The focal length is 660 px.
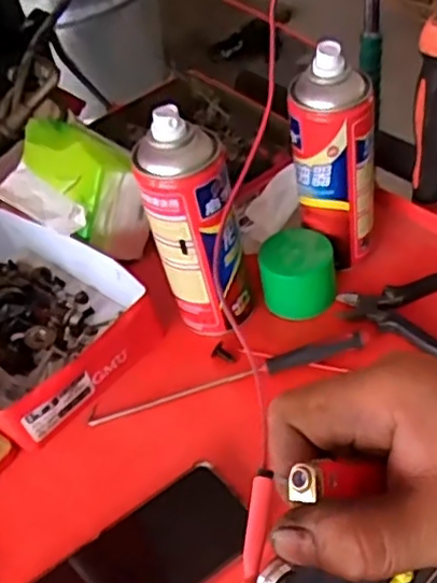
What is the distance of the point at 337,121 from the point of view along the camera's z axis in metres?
0.501

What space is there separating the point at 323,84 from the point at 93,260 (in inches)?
9.74

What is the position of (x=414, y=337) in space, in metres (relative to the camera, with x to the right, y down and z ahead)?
(0.159, 0.036, 0.520)

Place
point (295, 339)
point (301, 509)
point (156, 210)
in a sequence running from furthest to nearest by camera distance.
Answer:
point (295, 339) → point (156, 210) → point (301, 509)

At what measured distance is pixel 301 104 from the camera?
1.697ft

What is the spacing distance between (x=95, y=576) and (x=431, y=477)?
0.983ft

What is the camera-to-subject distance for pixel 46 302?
62.1 centimetres

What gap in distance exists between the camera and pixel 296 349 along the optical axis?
0.535 meters

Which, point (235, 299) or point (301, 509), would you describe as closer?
point (301, 509)

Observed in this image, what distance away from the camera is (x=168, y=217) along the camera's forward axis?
0.497 metres

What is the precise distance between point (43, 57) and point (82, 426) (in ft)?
1.424

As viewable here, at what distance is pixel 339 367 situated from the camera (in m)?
0.524

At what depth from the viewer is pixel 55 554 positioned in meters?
0.449

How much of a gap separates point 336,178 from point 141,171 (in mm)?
154

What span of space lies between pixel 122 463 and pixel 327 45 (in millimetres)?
337

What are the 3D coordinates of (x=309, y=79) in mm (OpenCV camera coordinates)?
(70, -152, 514)

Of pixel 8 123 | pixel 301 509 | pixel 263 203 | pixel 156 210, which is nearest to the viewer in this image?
pixel 301 509

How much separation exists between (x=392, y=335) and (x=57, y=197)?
1.028 ft

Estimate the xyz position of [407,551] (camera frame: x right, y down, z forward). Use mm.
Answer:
(57, 79, 186)

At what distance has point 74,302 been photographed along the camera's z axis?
62.0 centimetres

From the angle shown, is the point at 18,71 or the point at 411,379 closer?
the point at 411,379

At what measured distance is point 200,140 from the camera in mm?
491
